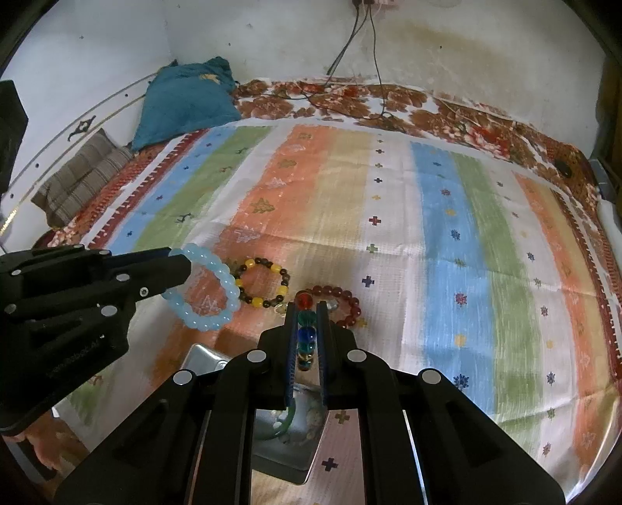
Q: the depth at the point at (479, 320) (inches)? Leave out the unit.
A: 10.2
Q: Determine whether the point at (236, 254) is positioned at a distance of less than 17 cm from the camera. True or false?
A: False.
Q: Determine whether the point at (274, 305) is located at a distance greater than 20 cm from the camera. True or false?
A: True.
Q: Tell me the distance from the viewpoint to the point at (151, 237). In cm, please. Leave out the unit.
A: 38.0
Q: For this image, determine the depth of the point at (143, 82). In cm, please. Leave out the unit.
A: 66.3
